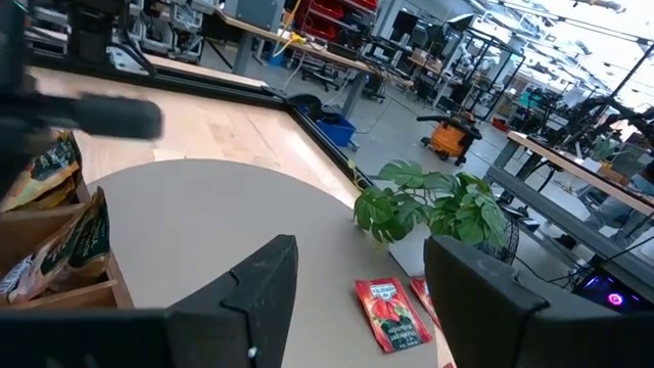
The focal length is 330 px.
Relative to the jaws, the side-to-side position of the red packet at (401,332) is 6 cm to the right.
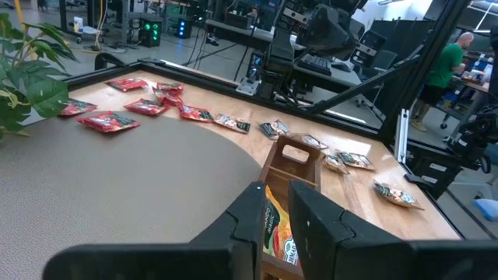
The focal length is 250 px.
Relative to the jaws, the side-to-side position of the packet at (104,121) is 25 cm to the left.
